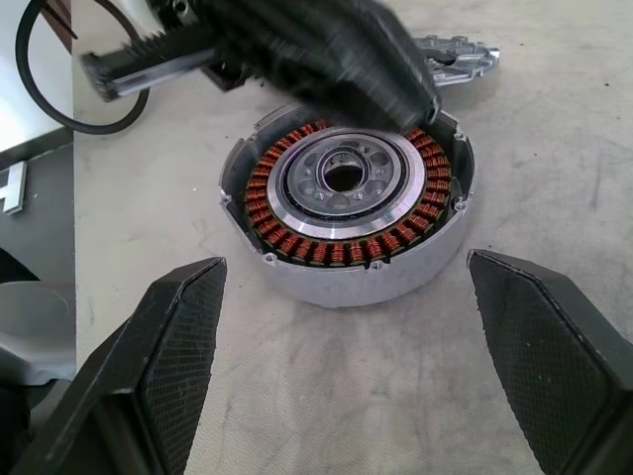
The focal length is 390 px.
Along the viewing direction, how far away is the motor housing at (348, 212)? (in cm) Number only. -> 13.3
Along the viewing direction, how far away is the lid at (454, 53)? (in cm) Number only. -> 18.7
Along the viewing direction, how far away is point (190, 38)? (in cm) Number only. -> 11.7
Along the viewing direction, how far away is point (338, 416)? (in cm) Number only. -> 12.1
